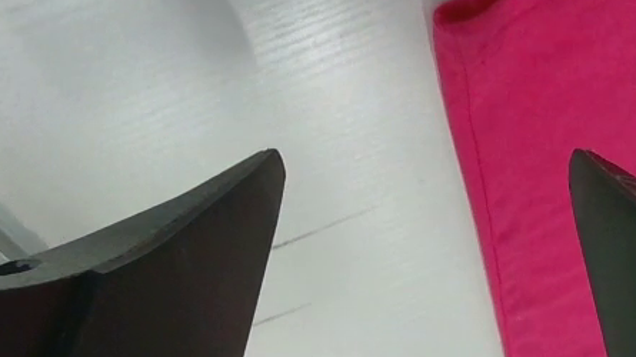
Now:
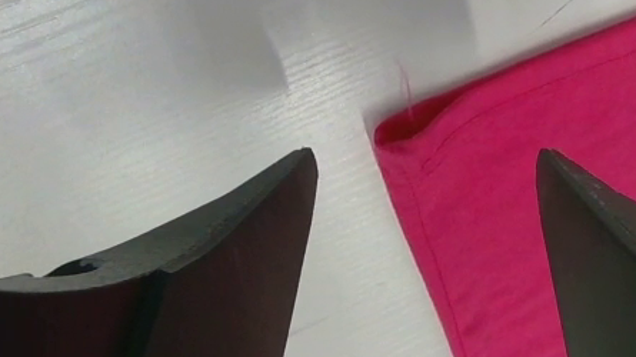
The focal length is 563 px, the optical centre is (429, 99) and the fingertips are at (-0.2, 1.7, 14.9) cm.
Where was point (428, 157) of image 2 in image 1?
[484, 44]
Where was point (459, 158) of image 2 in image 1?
[513, 50]
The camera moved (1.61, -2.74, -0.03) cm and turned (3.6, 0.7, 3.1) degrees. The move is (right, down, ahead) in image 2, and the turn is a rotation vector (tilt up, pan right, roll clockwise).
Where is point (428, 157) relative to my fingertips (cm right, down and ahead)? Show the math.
Match in image 1: (484, 44)
Lens distortion: small
Corrected for the turn = (484, 44) rotated by (-3.6, -0.7, -3.1) degrees = (475, 77)
Disparity in y = 77 - 157 = -80 px
Pixels from centre = 77 - 99 = -22 px
Depth = (focal length * move down - pixels from centre * move ahead) / disparity = (563 * (-2.74) - (-22) * (-0.03)) / (-80) = (-1542.62 - 0.66) / (-80) = -1543.28 / (-80) = 19.3 cm
Right of the camera = (x - centre x) * depth / focal length = (428 - 429) * 19.3 / 563 = 0.0 cm
Down from the camera = (y - centre y) * depth / focal length = (157 - 99) * 19.3 / 563 = 2.0 cm
From the fingertips = (right, down, depth) - fingertips = (0.0, 2.0, 19.3) - (-0.2, 1.7, 14.9) = (0.2, 0.3, 4.4) cm
Between the fingers? no
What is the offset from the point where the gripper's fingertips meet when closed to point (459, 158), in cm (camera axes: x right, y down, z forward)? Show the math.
Match in image 1: (513, 50)
Lens distortion: small
Corrected for the turn = (513, 50) rotated by (-3.6, -0.7, -3.1) degrees = (504, 81)
Disparity in y = 81 - 158 = -77 px
Pixels from centre = 81 - 99 = -18 px
Depth = (focal length * move down - pixels from centre * move ahead) / disparity = (563 * (-2.74) - (-18) * (-0.03)) / (-77) = (-1542.62 - 0.54) / (-77) = -1543.16 / (-77) = 20.0 cm
Right of the camera = (x - centre x) * depth / focal length = (459 - 429) * 20.0 / 563 = 1.1 cm
Down from the camera = (y - centre y) * depth / focal length = (158 - 99) * 20.0 / 563 = 2.1 cm
From the fingertips = (right, down, depth) - fingertips = (1.1, 2.1, 20.0) - (-0.2, 1.7, 14.9) = (1.3, 0.4, 5.1) cm
Between the fingers? no
